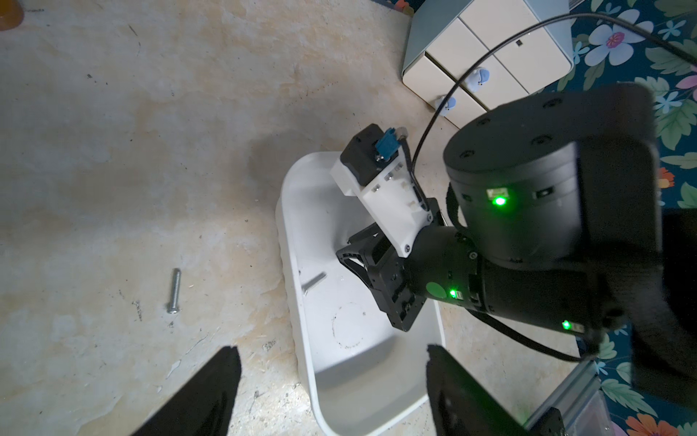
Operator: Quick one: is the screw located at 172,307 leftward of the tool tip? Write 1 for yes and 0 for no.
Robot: 1
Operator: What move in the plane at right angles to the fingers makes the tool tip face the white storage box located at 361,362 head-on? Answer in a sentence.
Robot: The gripper is lined up with the white storage box located at 361,362 once it moves 0.025 m right and 0.177 m down.
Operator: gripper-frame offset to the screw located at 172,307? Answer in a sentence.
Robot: Using the gripper's own axes, the move from the fingertips to the screw located at 172,307 is 0.143 m left, 0.070 m down and 0.091 m forward.
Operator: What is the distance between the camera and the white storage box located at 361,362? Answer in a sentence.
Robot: In camera coordinates, the white storage box located at 361,362 has a depth of 0.281 m.
